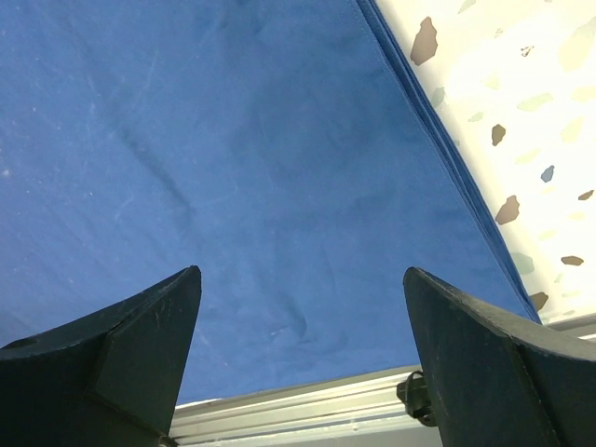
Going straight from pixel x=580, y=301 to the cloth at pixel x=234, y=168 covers 267 millimetres.
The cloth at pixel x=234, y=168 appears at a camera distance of 251 millimetres.
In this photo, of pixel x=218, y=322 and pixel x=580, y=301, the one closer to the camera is pixel x=580, y=301.
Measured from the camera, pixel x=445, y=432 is 105 millimetres away.
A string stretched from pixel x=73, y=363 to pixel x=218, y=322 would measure 301 millimetres.
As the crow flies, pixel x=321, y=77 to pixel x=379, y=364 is 255 millimetres.
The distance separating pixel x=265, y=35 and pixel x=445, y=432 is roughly 199 millimetres.
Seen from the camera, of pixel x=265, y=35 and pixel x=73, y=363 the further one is pixel x=265, y=35.
